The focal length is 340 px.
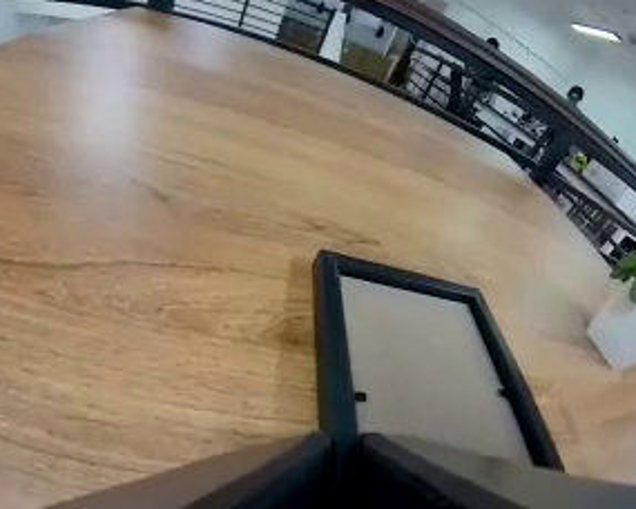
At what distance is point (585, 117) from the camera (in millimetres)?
895

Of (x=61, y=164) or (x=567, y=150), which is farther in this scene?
(x=567, y=150)

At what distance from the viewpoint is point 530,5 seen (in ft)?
13.392

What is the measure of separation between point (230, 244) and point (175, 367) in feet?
0.256

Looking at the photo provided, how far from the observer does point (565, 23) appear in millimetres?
3927

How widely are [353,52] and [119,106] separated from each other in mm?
6073

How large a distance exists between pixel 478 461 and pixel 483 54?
1.002 metres

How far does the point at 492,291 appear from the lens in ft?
0.829

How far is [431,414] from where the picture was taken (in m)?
0.129

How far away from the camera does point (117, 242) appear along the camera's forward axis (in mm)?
152

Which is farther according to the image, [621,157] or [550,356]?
[621,157]

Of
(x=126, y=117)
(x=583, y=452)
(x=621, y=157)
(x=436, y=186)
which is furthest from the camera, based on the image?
(x=621, y=157)

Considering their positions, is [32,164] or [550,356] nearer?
[32,164]

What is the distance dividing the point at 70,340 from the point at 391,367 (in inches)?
5.15

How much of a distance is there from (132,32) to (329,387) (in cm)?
57.6

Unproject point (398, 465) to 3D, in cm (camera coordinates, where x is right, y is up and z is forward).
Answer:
(2.2, -5.8, 8.0)

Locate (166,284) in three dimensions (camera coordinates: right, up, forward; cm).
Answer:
(-6.9, -1.3, 14.6)

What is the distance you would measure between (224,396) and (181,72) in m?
0.381

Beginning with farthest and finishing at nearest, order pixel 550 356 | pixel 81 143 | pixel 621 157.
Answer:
pixel 621 157 > pixel 550 356 > pixel 81 143

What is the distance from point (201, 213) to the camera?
0.190 metres

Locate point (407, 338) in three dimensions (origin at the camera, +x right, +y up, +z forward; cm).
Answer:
(4.2, -3.9, 15.2)

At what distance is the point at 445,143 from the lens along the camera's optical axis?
0.589 meters

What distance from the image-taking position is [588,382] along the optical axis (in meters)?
0.213
